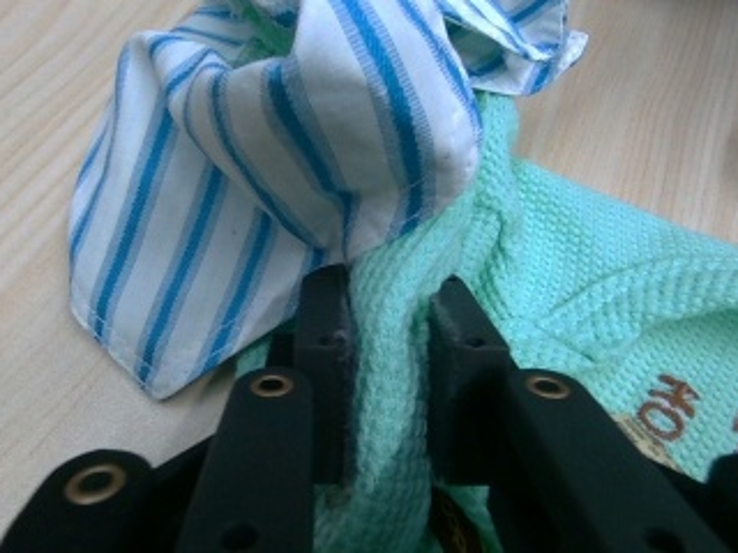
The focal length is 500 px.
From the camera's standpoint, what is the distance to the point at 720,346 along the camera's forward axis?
0.360ft

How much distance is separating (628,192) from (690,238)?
0.105 feet

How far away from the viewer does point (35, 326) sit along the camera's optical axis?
110 mm

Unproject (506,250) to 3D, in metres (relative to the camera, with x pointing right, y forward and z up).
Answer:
(0.029, 0.109, 0.006)

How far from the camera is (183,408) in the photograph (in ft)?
0.327

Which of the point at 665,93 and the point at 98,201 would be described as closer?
the point at 98,201

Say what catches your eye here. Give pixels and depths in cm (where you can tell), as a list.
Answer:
- mint cloth [584, 300]: 10.8 cm
- striped cloth [307, 148]

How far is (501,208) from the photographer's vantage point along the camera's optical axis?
11.0cm

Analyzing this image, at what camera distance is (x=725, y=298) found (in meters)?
0.106

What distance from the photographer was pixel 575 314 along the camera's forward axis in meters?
0.107

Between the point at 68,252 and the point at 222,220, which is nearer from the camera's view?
the point at 222,220

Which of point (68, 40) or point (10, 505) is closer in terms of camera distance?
point (10, 505)

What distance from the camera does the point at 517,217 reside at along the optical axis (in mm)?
116

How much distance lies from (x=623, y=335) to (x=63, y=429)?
11.9cm

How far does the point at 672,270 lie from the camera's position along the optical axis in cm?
11.0

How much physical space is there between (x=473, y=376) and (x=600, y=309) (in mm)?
49

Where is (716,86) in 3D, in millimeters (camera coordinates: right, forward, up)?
(116, 175, 64)

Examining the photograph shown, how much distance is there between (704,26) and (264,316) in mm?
197
